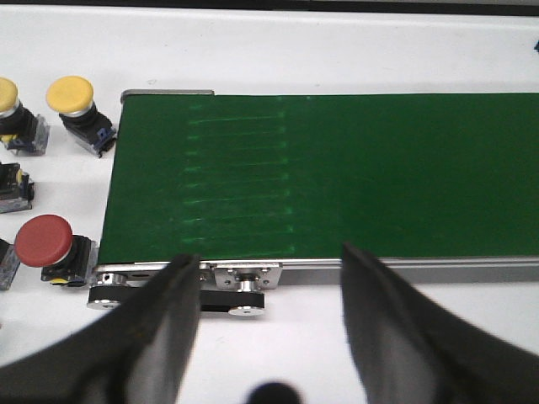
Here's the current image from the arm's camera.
**Question:** Is the red button located at (44,240) too wide for the fingers, given they open to 2 in?
**Answer:** nope

**Question:** Down or up: in the picture, where is the red button located at (44,240) compared with the yellow button located at (70,94)?
**Answer:** down

**Question:** right or left: to end up in the horizontal centre of the frame, which way does the red button located at (44,240) move?
**Answer:** right

